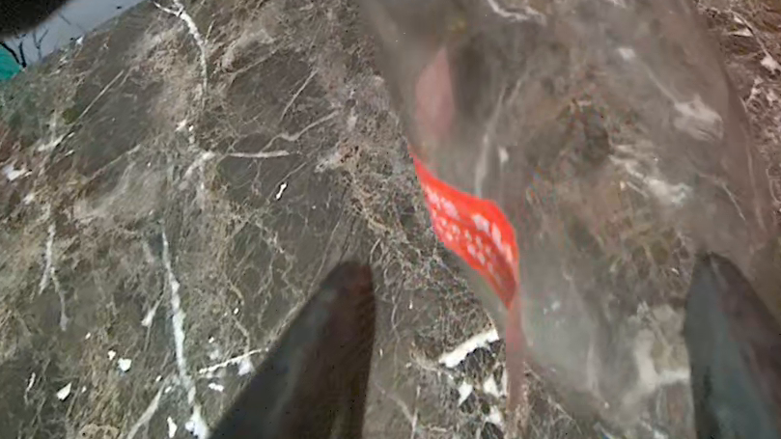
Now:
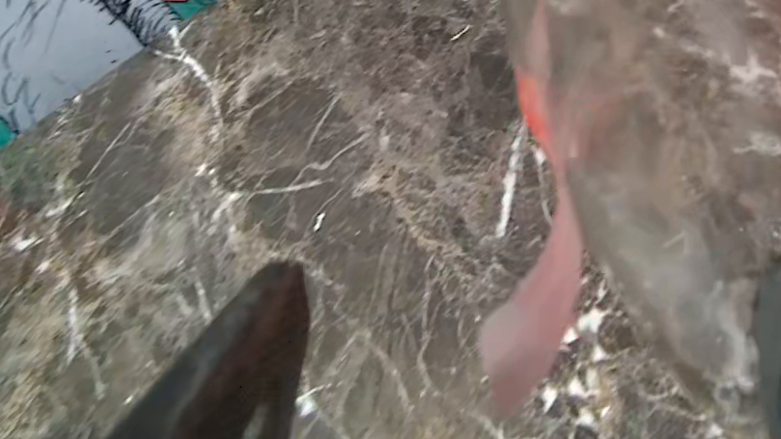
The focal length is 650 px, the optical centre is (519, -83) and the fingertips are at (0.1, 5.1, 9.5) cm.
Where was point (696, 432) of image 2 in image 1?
out of view
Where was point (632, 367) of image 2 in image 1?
[542, 376]
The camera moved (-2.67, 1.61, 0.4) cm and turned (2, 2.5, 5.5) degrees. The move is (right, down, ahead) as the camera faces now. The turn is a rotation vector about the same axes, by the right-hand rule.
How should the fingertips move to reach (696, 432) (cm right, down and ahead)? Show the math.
Match in image 1: out of view, so can't triangulate
Depth by eye ≈ 22.0 cm
Right of the camera ≈ 6.0 cm
Down from the camera ≈ 16.3 cm
Offset = (right, down, depth) - fingertips = (6.0, 16.3, 22.0) - (0.1, 5.1, 9.5) = (5.9, 11.2, 12.5) cm
Between the fingers? no
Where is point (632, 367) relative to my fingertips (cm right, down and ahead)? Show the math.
Match in image 1: (542, 376)
Lens distortion: small
Without the rotation = (542, 376) rotated by (-2, -2.5, -5.5) degrees = (560, 407)
Disparity in x = 560 - 632 = -72 px
Pixels from centre = 560 - 519 = 41 px
Depth = (focal length × move right - pixels from centre × move ahead) / disparity = (650 × (-2.67) - 41 × 0.4) / (-72) = (-1735.5 - 16.4) / (-72) = -1751.9 / (-72) = 24.3 cm
Right of the camera ≈ 4.3 cm
Down from the camera ≈ 15.7 cm
Offset = (right, down, depth) - fingertips = (4.3, 15.7, 24.3) - (0.1, 5.1, 9.5) = (4.2, 10.6, 14.8) cm
Between the fingers? no
